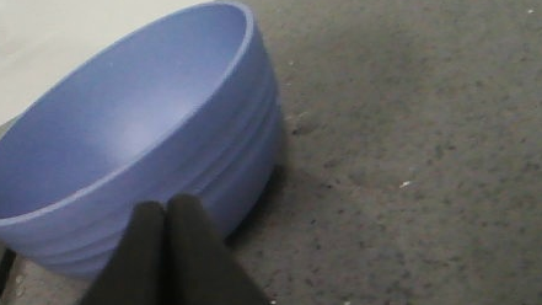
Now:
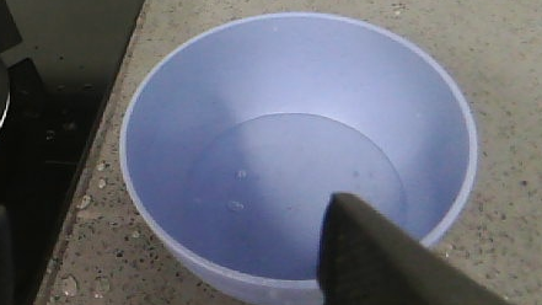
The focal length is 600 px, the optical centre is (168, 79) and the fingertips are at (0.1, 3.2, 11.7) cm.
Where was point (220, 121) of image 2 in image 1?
[104, 171]
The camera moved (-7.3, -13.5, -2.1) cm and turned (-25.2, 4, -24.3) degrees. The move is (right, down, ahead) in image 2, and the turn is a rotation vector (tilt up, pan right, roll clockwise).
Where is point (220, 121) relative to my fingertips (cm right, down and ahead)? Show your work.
In image 1: (104, 171)
Lens distortion: small
Without the rotation = (104, 171) rotated by (25.2, -4, 24.3) degrees = (82, -138)
Disparity in y = -138 - 121 = -259 px
Pixels from centre = -138 - 79 = -217 px
Depth = (focal length × move down - pixels from centre × move ahead) / disparity = (600 × (-13.5) - (-217) × (-2.1)) / (-259) = (-8100 - 455.7) / (-259) = -8555.7 / (-259) = 33.0 cm
Right of the camera = (x - centre x) × depth / focal length = (220 - 168) × 33.0 / 600 = 2.9 cm
Down from the camera = (y - centre y) × depth / focal length = (121 - 79) × 33.0 / 600 = 2.3 cm
From the fingertips = (right, down, depth) - fingertips = (2.9, 2.3, 33.0) - (0.1, 3.2, 11.7) = (2.8, -0.9, 21.3) cm
Would the fingertips close on that exact spot? no
